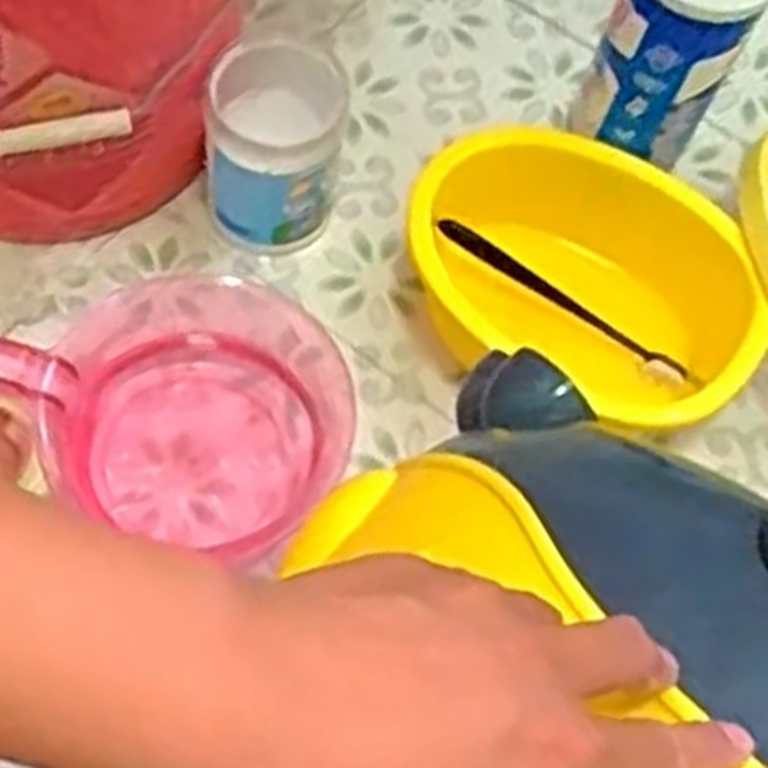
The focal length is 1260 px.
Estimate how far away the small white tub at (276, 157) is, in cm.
78.0
